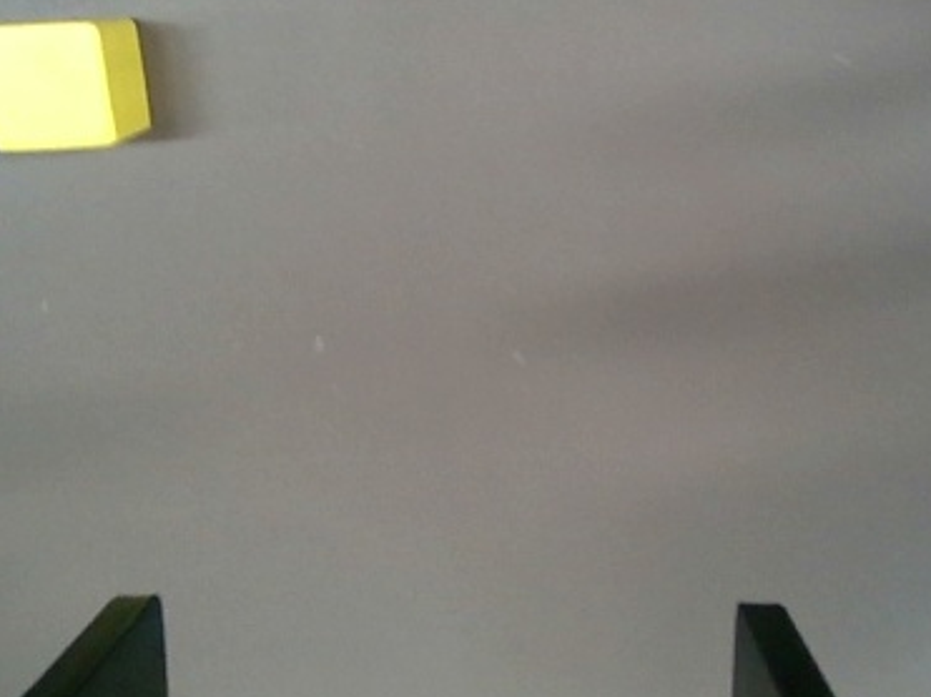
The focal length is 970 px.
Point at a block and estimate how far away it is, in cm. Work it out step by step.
Location: (61, 81)
Endpoints: (58, 20), (65, 148)
Size in the image = √((65 - 58)² + (148 - 20)²) = 128 px
True size ≈ 5.0 cm
Distance = focal length · true size / size in the image = 970 · 5.0 / 128 = 37.9 cm
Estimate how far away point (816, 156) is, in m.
0.46
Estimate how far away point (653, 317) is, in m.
0.48
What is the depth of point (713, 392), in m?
0.49
